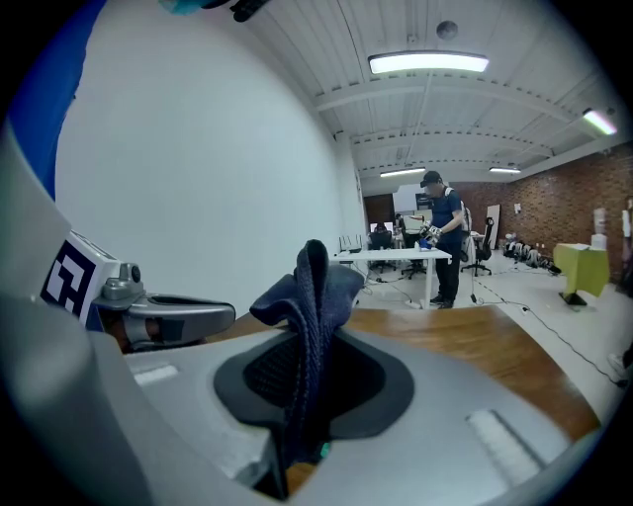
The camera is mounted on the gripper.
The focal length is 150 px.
more distant of the spot at (295, 236) / the spot at (253, 277) ... spot at (295, 236)
depth at the spot at (376, 289) (metres) ... 2.380
depth reading for the spot at (291, 136) (metres) ... 1.015
greater camera distance (the spot at (286, 262), the spot at (394, 279)) ... spot at (394, 279)
estimated depth of the spot at (379, 207) (metres) ... 4.886
the spot at (286, 262) to the spot at (295, 236) straight line (metres) ... 0.208
